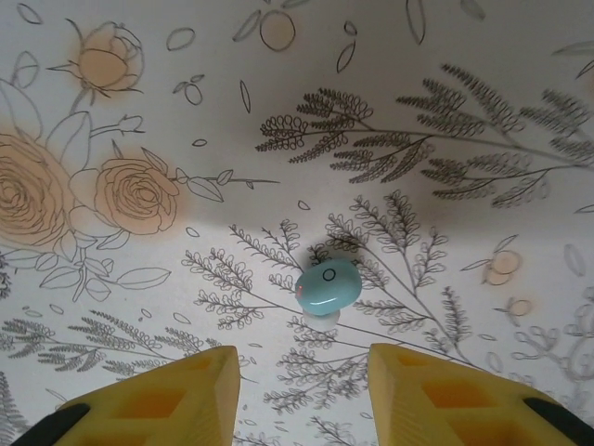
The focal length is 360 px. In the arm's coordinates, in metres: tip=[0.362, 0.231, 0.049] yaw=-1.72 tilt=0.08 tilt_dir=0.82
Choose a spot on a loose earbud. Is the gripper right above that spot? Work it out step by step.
Loose earbud: pixel (327, 284)
Spot straight below the gripper: (307, 308)
Offset right in the picture ≈ 0.006 m
Offset up in the picture ≈ 0.009 m
Picture right, in the arm's axes = (cos(yaw), sin(yaw)) = (cos(-1.72), sin(-1.72)) = (-0.149, -0.989)
Picture up, in the arm's axes = (-sin(yaw), cos(yaw)) = (0.989, -0.149)
Move = offset right × picture right + offset up × picture up = 0.006 × (-0.149, -0.989) + 0.009 × (0.989, -0.149) = (0.008, -0.007) m
Target = tip + move = (0.362, 0.231) + (0.008, -0.007) = (0.370, 0.224) m
Length of the move = √(0.008² + (-0.007)²) = 0.011 m
Lined up (within 0.02 m)? 0.011 < 0.02, so yes
